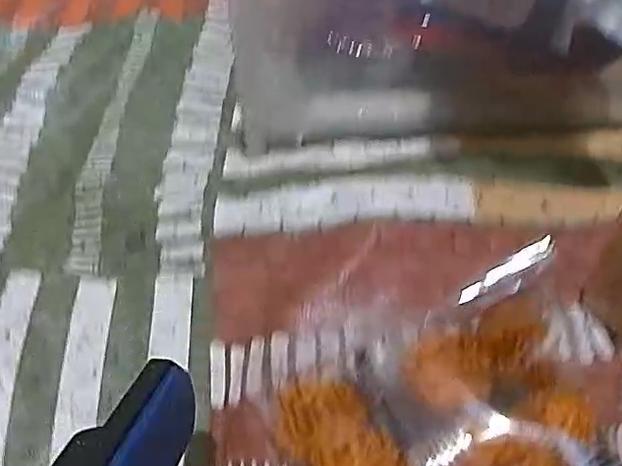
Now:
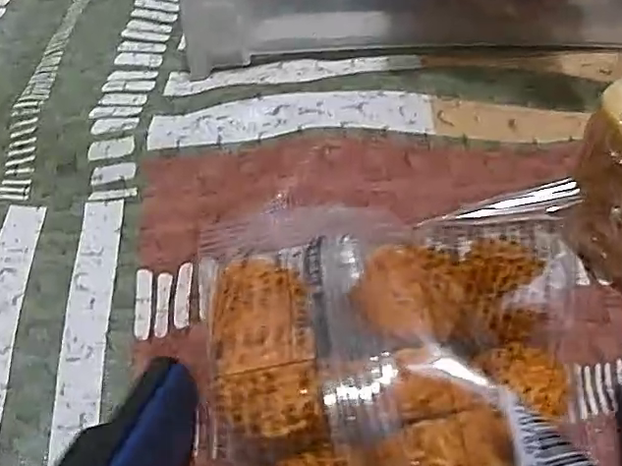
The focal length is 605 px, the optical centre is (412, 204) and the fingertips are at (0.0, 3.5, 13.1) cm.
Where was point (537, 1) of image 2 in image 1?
[566, 80]
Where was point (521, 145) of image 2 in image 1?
[551, 225]
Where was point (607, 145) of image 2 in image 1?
out of view
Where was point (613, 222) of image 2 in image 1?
out of view
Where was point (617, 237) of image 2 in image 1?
out of view
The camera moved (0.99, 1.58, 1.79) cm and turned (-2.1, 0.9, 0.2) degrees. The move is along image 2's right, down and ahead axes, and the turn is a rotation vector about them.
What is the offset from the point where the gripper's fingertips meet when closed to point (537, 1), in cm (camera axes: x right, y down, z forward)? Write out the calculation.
Match in image 1: (566, 80)
Lens distortion: too large to triangulate
Depth by eye ≈ 17.9 cm
Right of the camera ≈ 3.9 cm
Down from the camera ≈ -6.3 cm
Offset = (right, down, depth) − fingertips = (3.9, -6.3, 17.9) − (0.0, 3.5, 13.1) = (3.9, -9.8, 4.8) cm
Is that point where the fingertips would close? no
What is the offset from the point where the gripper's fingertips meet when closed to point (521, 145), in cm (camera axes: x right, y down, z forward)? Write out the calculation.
Match in image 1: (551, 225)
Lens distortion: small
With the camera's turn undone = (551, 225) rotated by (2.1, -0.9, -0.2) degrees = (541, 202)
Disparity in y = 202 − 145 = 57 px
Pixels from centre = 202 − 204 = -2 px
Depth = (focal length × move down − pixels from centre × move ahead) / disparity = (605 × 1.58 − (-2) × 1.79) / 57 = (955.9 − (-3.58)) / 57 = 959.48 / 57 = 16.8 cm
Right of the camera = (x − centre x) × depth / focal length = (521 − 412) × 16.8 / 605 = 3.0 cm
Down from the camera = (y − centre y) × depth / focal length = (145 − 204) × 16.8 / 605 = -1.6 cm
Offset = (right, down, depth) − fingertips = (3.0, -1.6, 16.8) − (0.0, 3.5, 13.1) = (3.0, -5.1, 3.7) cm
Is that point where the fingertips would close? no
